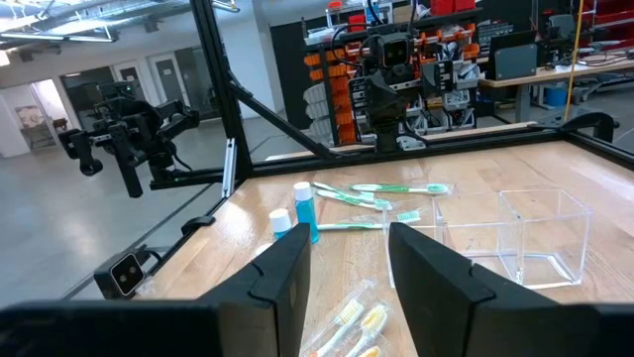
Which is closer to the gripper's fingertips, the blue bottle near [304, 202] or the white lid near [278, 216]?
The white lid.
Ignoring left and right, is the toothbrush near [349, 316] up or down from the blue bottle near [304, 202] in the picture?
Down.
